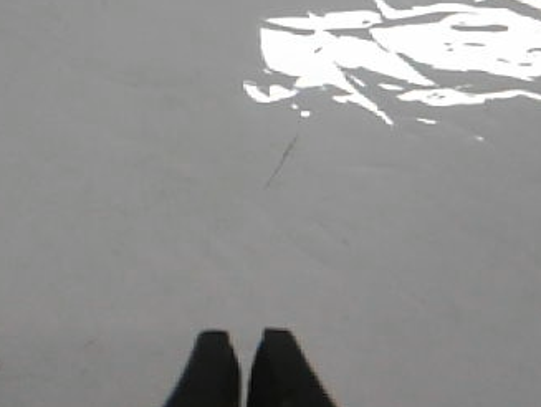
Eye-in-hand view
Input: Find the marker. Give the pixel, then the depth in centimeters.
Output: Not visible.
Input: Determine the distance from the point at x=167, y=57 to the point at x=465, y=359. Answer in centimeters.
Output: 10.9 centimeters.
